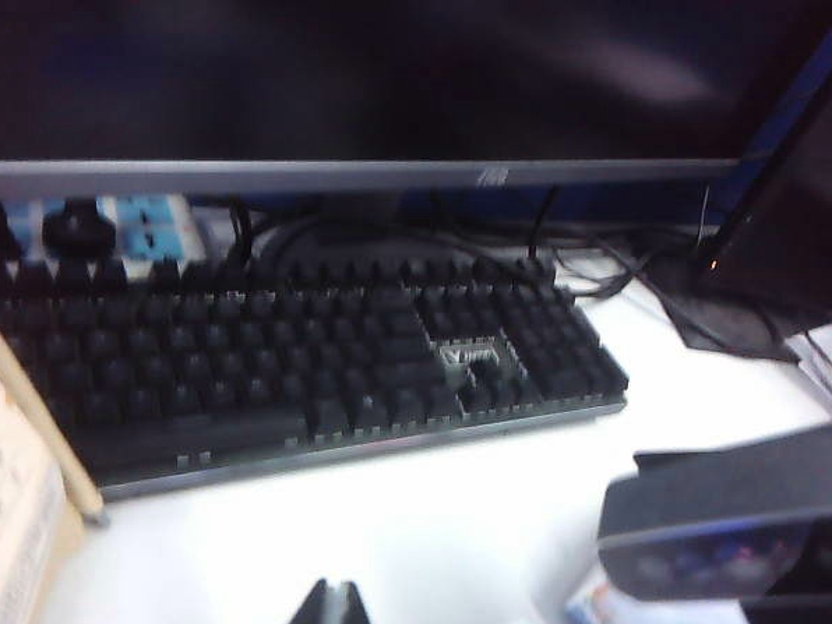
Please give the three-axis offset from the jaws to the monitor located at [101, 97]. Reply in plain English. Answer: Shift 103 millimetres left, 42 millimetres up and 187 millimetres forward.
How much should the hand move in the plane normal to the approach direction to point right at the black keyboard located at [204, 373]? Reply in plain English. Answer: The alignment correction needed for the black keyboard located at [204, 373] in the gripper's frame is 94 millimetres left and 99 millimetres down.
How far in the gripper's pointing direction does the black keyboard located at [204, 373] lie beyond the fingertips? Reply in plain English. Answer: About 217 millimetres, forward only.
